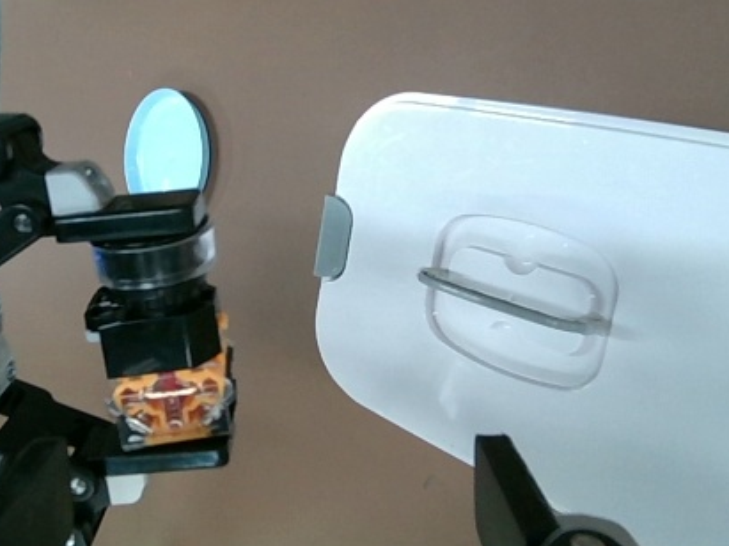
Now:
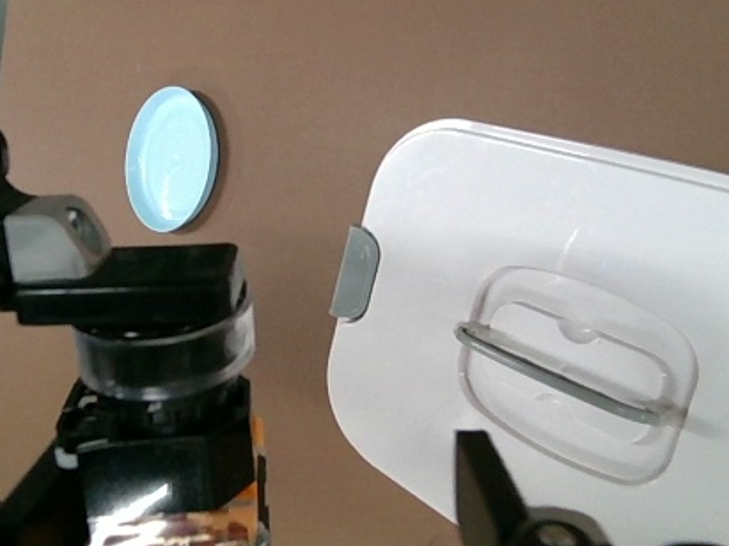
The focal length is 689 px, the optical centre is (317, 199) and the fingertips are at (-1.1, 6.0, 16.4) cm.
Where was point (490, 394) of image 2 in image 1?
[453, 328]
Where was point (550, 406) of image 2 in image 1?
[503, 332]
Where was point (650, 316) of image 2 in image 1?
[577, 244]
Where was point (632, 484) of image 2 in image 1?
[572, 389]
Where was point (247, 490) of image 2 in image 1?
[216, 357]
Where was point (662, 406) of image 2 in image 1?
[591, 319]
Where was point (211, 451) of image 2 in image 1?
[189, 327]
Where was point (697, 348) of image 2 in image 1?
[616, 267]
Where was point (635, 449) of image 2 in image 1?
[574, 359]
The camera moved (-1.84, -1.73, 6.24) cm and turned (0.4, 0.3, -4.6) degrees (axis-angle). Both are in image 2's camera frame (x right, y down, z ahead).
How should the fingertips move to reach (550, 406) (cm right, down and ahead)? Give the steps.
In image 1: (503, 332)
Lens distortion: small
Without the rotation = (503, 332) rotated by (-0.4, -0.3, 4.6) degrees = (488, 351)
Parallax in x = 488 - 550 = -62 px
Pixels from centre = 488 - 317 = 171 px
Depth = (focal length * move right - pixels from centre * move ahead) / parallax = (689 * (-1.84) - 171 * 6.24) / (-62) = (-1267.76 - 1067.04) / (-62) = -2334.8 / (-62) = 37.7 cm
Right of the camera = (x - centre x) * depth / focal length = (550 - 317) * 37.7 / 689 = 12.7 cm
Down from the camera = (y - centre y) * depth / focal length = (406 - 199) * 37.7 / 689 = 11.3 cm
From the fingertips = (right, down, depth) - fingertips = (12.7, 11.3, 37.7) - (-1.1, 6.0, 16.4) = (13.8, 5.3, 21.3) cm
Between the fingers? no
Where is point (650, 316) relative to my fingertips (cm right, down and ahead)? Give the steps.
In image 1: (577, 244)
Lens distortion: small
Without the rotation = (577, 244) rotated by (-0.4, -0.3, 4.6) degrees = (568, 269)
Parallax in x = 568 - 650 = -82 px
Pixels from centre = 568 - 317 = 251 px
Depth = (focal length * move right - pixels from centre * move ahead) / parallax = (689 * (-1.84) - 251 * 6.24) / (-82) = (-1267.76 - 1566.24) / (-82) = -2834 / (-82) = 34.6 cm
Right of the camera = (x - centre x) * depth / focal length = (650 - 317) * 34.6 / 689 = 16.7 cm
Down from the camera = (y - centre y) * depth / focal length = (316 - 199) * 34.6 / 689 = 5.9 cm
From the fingertips = (right, down, depth) - fingertips = (16.7, 5.9, 34.6) - (-1.1, 6.0, 16.4) = (17.8, -0.1, 18.2) cm
Between the fingers? no
